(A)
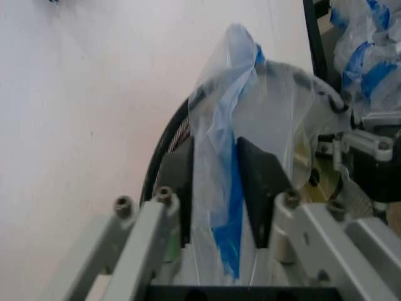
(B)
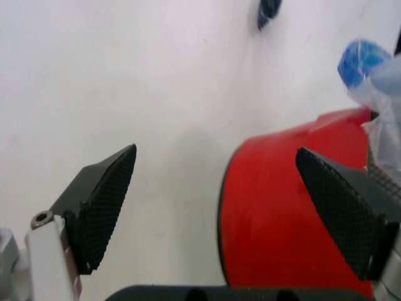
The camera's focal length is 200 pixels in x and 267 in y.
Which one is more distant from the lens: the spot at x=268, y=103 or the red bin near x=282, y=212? the spot at x=268, y=103
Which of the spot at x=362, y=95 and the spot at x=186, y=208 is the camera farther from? the spot at x=186, y=208
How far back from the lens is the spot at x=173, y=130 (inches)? roughly 16.7 inches
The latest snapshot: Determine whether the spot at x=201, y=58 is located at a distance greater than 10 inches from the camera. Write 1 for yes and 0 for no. 1
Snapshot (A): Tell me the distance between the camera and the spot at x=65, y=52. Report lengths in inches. roughly 12.6 inches
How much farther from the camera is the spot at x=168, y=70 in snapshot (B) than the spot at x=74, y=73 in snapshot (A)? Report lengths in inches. 2.3 inches
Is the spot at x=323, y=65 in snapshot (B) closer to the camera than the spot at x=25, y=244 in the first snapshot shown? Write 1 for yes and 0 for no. 0
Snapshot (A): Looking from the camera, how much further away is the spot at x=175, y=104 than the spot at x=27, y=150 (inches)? roughly 3.9 inches
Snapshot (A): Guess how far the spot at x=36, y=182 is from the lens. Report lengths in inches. roughly 13.0 inches
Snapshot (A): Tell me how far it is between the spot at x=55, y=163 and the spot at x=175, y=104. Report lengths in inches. roughly 8.8 inches
